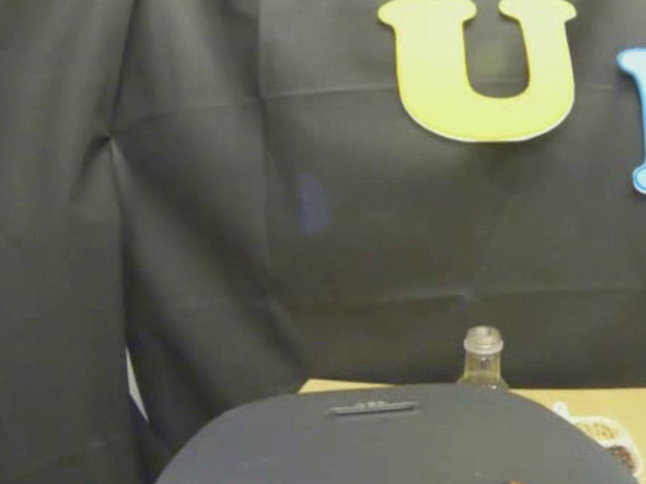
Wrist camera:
What's the range from the camera to the spot at (39,363)? A rough figure will do. 67 cm
If you stretched a string from the spot at (301,184) straight to the spot at (268,346), how long would it be? A rough figure will do. 34 cm
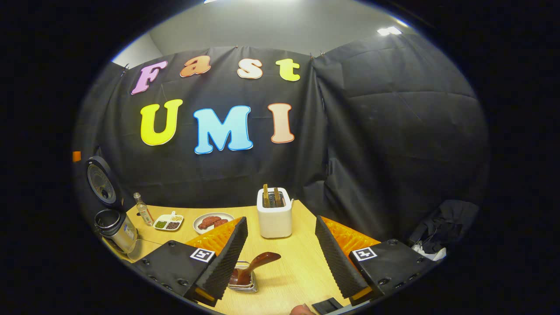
What's the range from the camera to the spot at (218,235)? A rough figure will do. 9 cm
If you stretched a string from the toaster @ (274,213) straight to the spot at (201,174), how long would it be? A rough figure will do. 60 cm
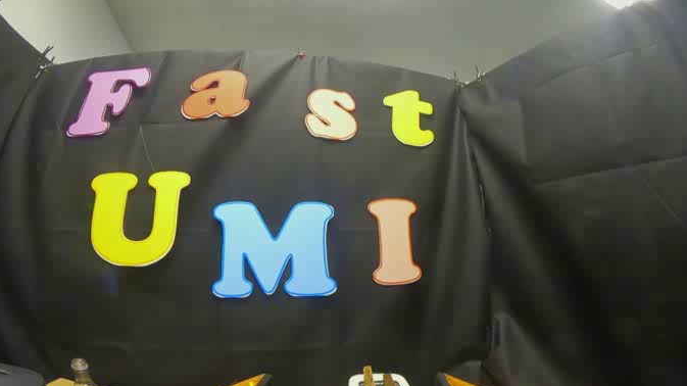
What's the range from the camera to the spot at (295,225)? A rough figure will do. 101 cm
If you stretched a string from the spot at (184,108) straight to the spot at (282,257), how long would it be? A rough figure will do. 70 cm
